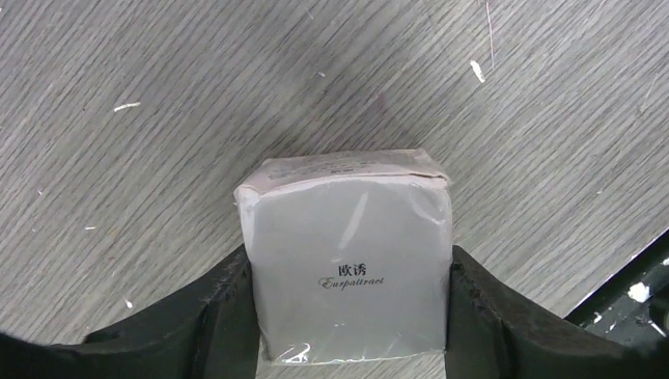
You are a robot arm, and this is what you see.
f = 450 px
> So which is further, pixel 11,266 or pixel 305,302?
Pixel 11,266
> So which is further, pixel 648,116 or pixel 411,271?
Pixel 648,116
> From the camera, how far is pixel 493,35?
Roughly 0.153 m
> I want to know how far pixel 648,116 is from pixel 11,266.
Roughly 0.245 m
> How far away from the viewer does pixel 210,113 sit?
Roughly 0.162 m
